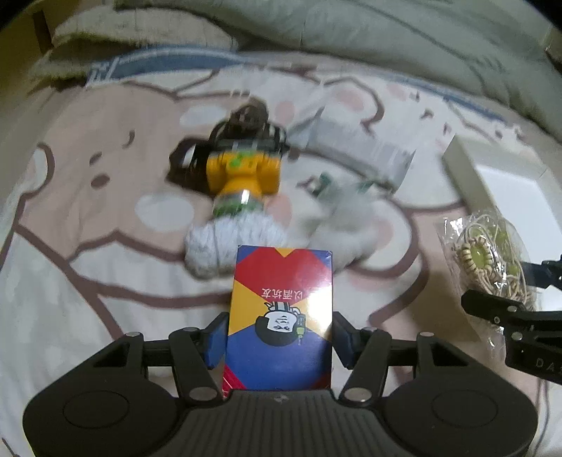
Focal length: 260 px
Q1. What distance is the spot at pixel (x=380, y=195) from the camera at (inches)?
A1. Roughly 10.8 in from the viewpoint.

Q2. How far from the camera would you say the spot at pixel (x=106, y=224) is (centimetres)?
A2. The spot at pixel (x=106, y=224) sits about 21.9 cm away.

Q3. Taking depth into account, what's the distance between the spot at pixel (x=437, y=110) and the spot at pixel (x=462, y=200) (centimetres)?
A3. About 20.2 cm.

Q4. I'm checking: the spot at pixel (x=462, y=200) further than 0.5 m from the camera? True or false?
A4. False

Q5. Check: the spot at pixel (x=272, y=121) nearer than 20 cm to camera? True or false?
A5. False

